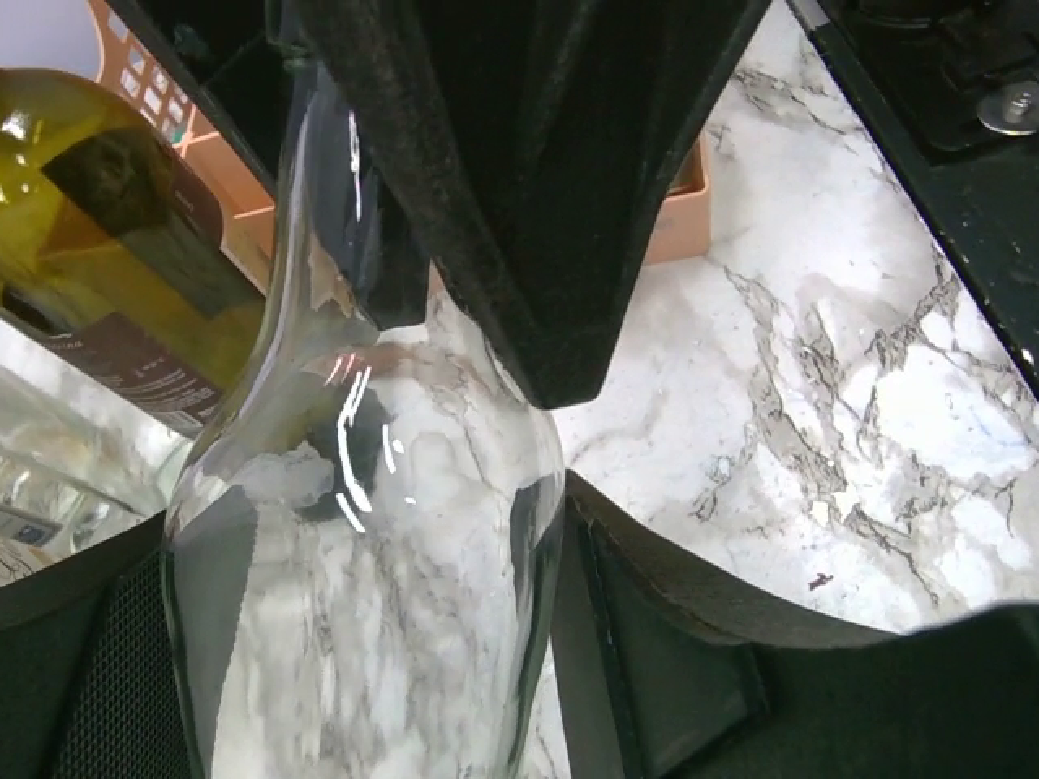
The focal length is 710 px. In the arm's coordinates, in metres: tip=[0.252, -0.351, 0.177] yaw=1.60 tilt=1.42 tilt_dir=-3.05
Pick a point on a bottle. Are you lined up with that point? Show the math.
Bottle: pixel (67, 219)
Spot straight below the gripper: (551, 636)
Gap right in the picture: about -0.083 m
Gap up in the picture: about 0.076 m
Picture right, in the arm's axes = (cos(yaw), sin(yaw)) = (cos(1.60), sin(1.60)) = (-0.029, 1.000)
Picture up, in the arm's axes = (-sin(yaw), cos(yaw)) = (-1.000, -0.029)
Move = gap right * picture right + gap up * picture up = -0.083 * (-0.029, 1.000) + 0.076 * (-1.000, -0.029) = (-0.074, -0.085) m
Target = tip + move = (0.252, -0.351) + (-0.074, -0.085) = (0.178, -0.436) m
Distance to move = sqrt((-0.074)^2 + (-0.085)^2) = 0.113 m
Lined up (within 0.02 m)? 0.113 >= 0.02, so no
